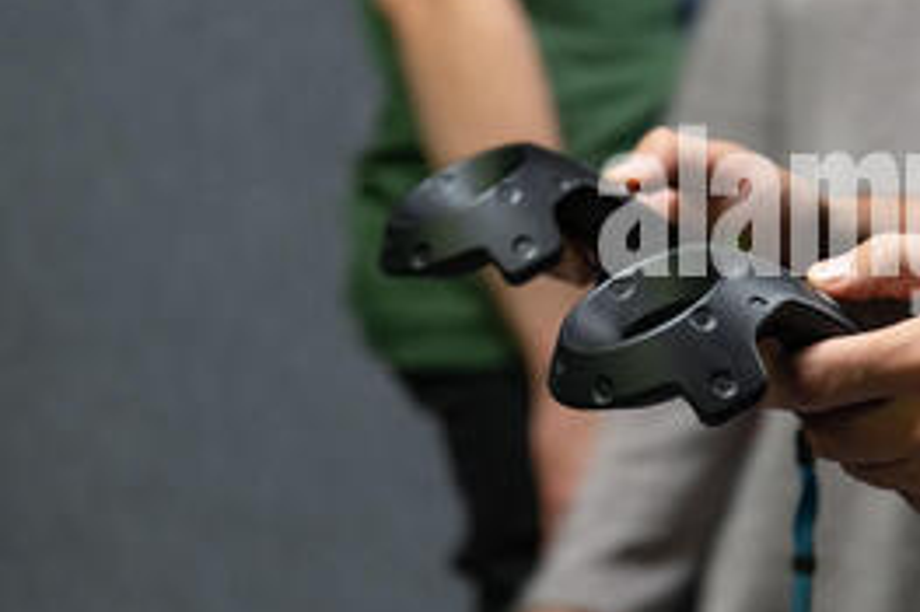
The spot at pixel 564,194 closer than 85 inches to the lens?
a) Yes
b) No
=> a
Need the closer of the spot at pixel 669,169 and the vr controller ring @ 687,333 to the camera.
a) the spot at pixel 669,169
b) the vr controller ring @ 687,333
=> b
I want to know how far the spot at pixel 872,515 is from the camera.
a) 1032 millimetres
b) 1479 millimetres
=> b
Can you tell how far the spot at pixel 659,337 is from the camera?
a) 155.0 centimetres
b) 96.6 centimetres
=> b
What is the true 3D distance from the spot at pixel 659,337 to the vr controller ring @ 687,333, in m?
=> 0.009 metres
